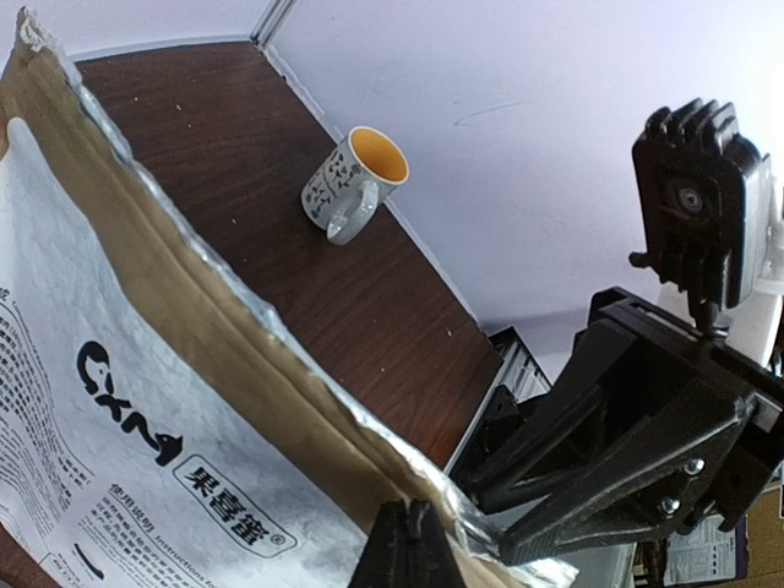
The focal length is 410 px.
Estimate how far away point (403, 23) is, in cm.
53.2
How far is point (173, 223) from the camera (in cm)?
8.0
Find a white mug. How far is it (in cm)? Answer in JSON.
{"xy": [371, 180], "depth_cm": 43.8}
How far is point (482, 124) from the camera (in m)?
0.559
